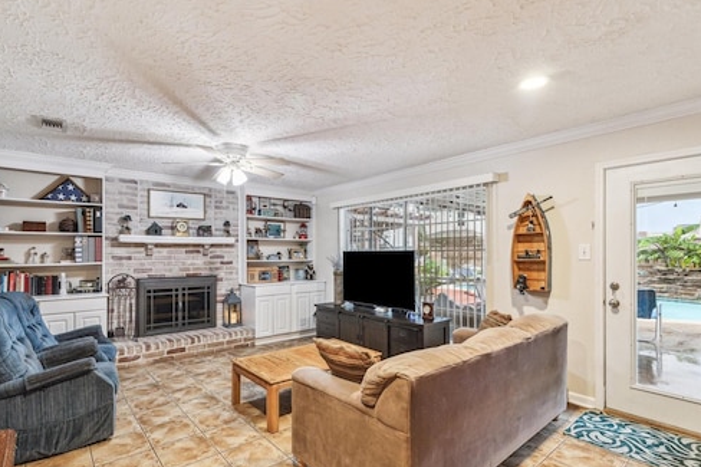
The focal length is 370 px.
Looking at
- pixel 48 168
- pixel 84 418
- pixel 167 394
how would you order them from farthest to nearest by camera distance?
1. pixel 48 168
2. pixel 167 394
3. pixel 84 418

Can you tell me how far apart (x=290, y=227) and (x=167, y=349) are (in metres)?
2.79

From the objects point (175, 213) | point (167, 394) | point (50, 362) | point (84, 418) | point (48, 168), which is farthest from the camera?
point (175, 213)

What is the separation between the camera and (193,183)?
509 cm

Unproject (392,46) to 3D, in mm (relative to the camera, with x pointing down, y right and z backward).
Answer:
(-965, 206, -2022)

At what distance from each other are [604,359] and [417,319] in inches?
61.9

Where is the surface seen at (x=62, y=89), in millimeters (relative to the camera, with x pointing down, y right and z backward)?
(-936, -1887, -2308)

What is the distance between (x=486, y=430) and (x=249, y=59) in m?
2.37

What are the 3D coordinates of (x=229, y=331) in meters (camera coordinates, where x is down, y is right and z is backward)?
(1.34, -1.67, -4.90)

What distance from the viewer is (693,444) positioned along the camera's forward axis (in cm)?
272

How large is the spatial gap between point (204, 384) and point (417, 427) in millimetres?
2713

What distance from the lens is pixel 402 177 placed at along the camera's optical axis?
4882 mm

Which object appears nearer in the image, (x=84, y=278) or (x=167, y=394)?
(x=167, y=394)

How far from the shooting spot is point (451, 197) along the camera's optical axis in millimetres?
4329

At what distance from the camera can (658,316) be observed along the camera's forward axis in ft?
10.1

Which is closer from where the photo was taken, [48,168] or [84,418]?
[84,418]

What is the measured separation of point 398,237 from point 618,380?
2.60 m

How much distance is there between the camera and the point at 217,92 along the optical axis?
243 cm

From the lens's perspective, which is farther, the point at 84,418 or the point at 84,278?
the point at 84,278

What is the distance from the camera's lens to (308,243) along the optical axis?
6415 millimetres

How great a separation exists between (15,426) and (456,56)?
11.2 feet

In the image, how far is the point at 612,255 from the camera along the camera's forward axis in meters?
3.24

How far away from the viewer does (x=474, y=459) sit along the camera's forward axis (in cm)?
194
